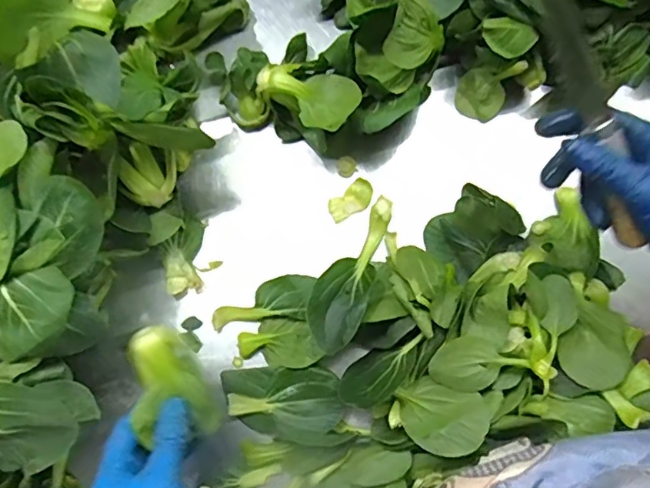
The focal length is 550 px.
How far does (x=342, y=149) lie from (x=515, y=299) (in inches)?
7.41

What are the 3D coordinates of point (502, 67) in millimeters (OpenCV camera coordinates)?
(147, -146, 454)

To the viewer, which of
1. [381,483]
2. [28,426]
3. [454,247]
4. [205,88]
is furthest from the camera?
[205,88]

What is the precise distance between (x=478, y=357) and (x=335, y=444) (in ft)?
0.419

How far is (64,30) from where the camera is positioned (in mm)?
384

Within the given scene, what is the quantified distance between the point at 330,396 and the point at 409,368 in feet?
0.219

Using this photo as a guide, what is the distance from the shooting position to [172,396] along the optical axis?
0.362 metres

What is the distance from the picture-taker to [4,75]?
0.359 metres

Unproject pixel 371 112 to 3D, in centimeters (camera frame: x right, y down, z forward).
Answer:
(3.8, -10.7, 44.7)

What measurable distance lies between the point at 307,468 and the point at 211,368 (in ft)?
0.358

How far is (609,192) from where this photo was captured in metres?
0.341

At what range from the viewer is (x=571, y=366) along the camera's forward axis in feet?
1.361

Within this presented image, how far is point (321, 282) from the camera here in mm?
442

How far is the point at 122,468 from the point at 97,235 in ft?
0.499

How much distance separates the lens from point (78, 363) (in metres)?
0.439

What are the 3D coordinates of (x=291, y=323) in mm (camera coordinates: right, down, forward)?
(-28, 65, 448)

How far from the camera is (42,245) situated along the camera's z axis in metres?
0.340

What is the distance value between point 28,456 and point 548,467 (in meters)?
0.334

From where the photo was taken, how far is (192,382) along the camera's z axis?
359 mm

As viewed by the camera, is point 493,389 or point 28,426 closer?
point 28,426

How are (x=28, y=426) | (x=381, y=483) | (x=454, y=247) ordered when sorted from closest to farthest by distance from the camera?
(x=28, y=426)
(x=381, y=483)
(x=454, y=247)

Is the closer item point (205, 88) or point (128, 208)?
point (128, 208)

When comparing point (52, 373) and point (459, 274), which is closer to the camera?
point (52, 373)
